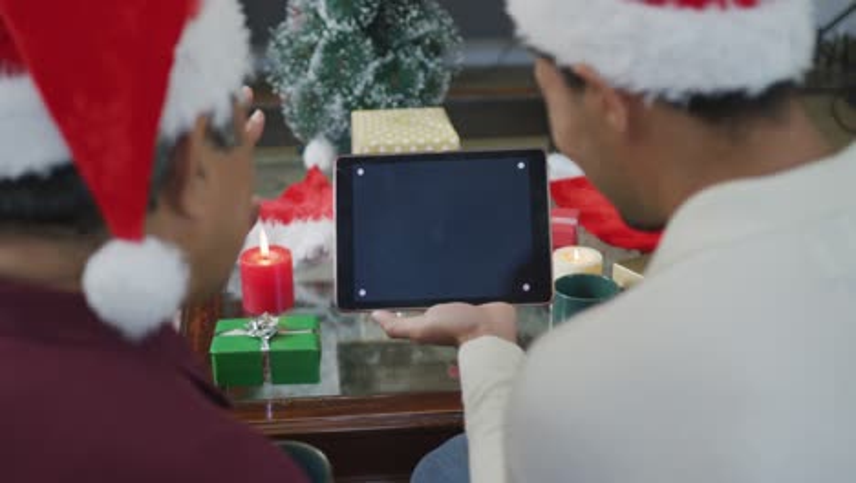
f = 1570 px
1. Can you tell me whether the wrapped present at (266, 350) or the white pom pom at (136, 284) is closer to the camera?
The white pom pom.
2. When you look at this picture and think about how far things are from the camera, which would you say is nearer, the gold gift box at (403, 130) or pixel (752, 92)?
Pixel (752, 92).
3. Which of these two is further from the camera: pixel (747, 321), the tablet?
The tablet.
